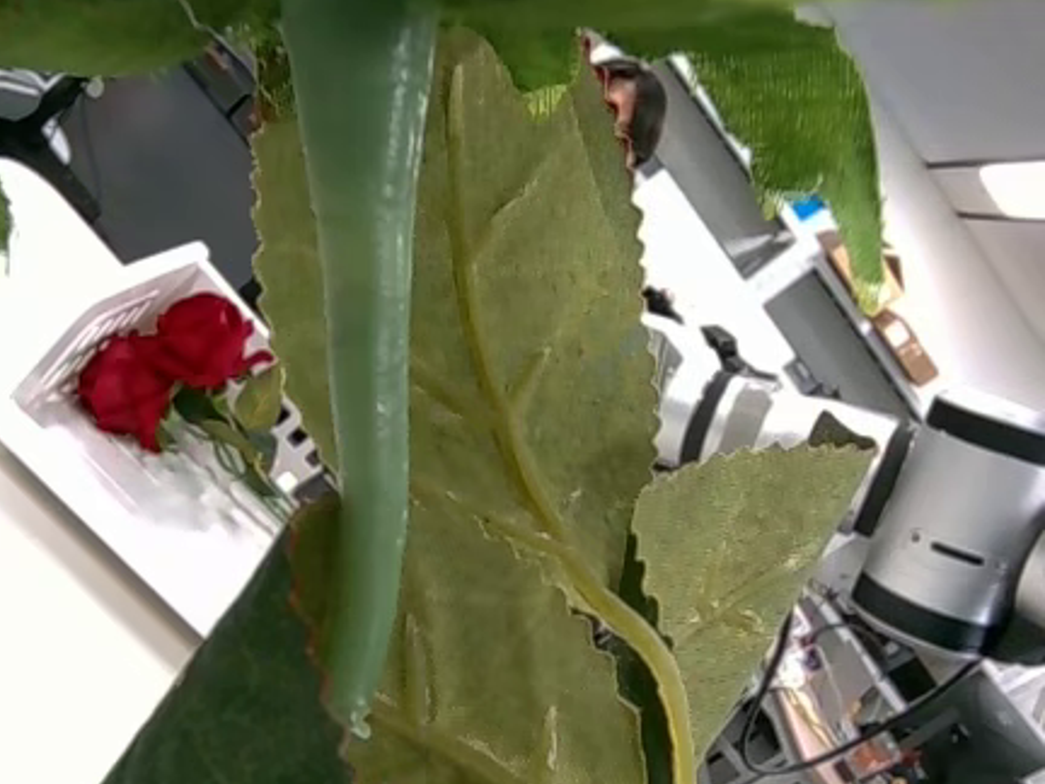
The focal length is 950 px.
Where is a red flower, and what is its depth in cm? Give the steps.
Pixel: (124, 388)
Opposite edges: (113, 434), (137, 336)
Size in the image = sqrt((137 - 113)^2 + (434 - 336)^2) = 101 px
Real size ≈ 7.7 cm
Distance = focal length * real size / size in the image = 950 * 7.7 / 101 = 72.4 cm
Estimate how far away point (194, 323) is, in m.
0.718
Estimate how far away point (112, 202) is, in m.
2.949
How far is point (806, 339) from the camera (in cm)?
529.5
